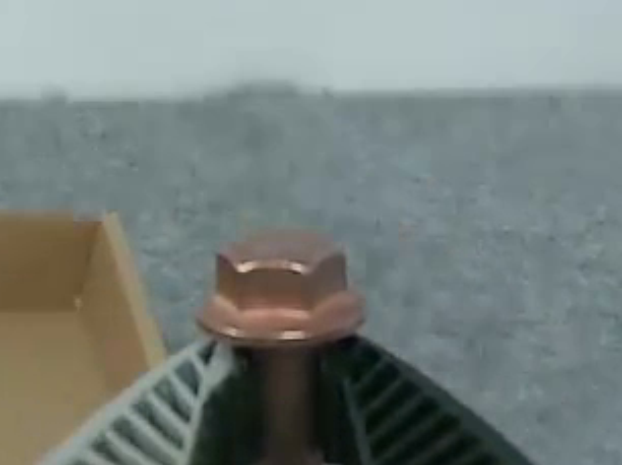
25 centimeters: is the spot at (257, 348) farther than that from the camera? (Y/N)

N

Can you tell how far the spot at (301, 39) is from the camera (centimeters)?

It's about 53.4 centimeters away.

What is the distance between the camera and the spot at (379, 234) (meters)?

Looks like 0.450 meters.

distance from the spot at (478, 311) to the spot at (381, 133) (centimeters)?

Looks like 15.4 centimeters.

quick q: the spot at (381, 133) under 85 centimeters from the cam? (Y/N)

Y

